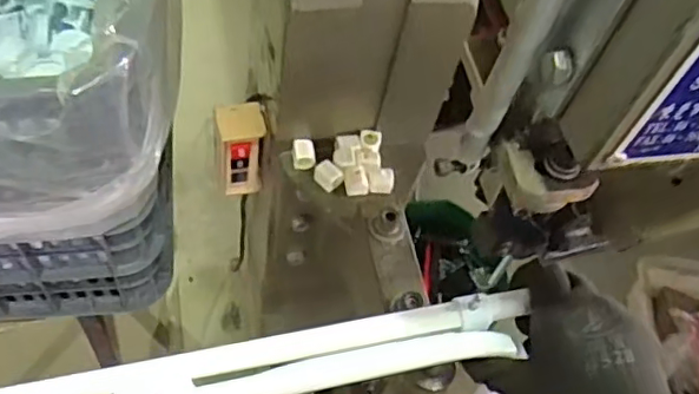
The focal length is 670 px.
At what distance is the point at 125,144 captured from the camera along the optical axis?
52.0 cm

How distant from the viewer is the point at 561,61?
0.21m

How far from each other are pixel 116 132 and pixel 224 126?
0.20m

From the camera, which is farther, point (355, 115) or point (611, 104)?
point (355, 115)

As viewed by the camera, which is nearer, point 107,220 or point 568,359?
point 568,359

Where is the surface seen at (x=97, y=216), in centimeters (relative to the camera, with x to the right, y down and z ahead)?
(-22.2, 1.7, 57.1)

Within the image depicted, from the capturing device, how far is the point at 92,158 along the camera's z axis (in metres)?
0.51

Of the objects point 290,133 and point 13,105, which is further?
point 290,133

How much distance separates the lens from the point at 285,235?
2.549 ft

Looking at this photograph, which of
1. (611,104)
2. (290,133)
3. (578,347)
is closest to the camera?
(611,104)

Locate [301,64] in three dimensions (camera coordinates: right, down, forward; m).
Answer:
(-0.042, -0.114, 0.578)

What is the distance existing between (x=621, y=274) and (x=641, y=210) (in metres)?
1.53

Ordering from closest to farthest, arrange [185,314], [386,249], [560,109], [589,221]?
[560,109]
[589,221]
[386,249]
[185,314]

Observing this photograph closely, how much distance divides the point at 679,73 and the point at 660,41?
0.035ft

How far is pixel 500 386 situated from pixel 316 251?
0.41 metres

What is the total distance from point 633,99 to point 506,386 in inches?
10.44

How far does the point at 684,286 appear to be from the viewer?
1.88m

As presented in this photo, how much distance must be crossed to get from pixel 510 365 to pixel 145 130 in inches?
13.58

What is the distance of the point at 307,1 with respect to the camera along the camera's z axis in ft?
1.69

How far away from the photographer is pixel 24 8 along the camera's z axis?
671mm

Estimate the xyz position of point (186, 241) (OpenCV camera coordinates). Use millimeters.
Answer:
(-417, 113, 1679)

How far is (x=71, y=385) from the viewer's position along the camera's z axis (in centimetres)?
36.2

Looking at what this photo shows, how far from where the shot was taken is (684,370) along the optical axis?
1523 millimetres
